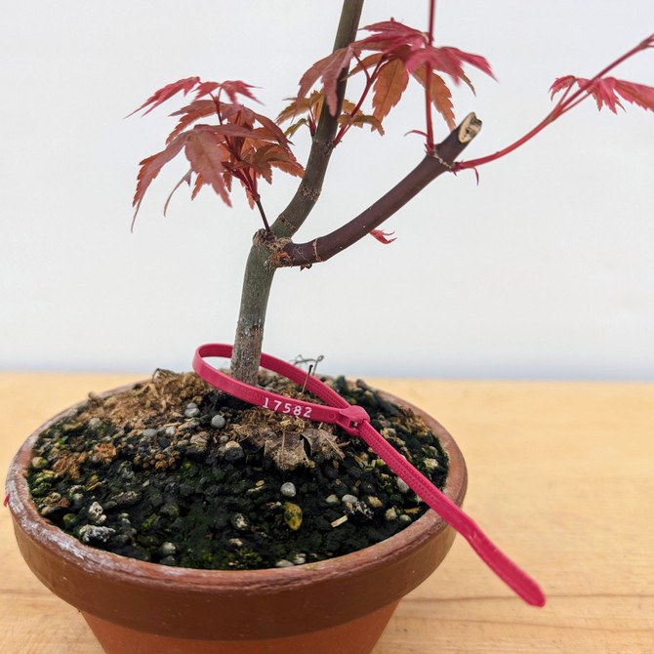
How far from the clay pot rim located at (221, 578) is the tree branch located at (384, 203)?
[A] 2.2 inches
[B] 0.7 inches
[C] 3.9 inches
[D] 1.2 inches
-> C
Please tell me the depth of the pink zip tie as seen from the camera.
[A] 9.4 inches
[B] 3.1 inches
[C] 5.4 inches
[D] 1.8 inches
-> A
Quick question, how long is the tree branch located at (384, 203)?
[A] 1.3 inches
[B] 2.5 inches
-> B
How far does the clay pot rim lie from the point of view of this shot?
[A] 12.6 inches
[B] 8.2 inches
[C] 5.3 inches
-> B
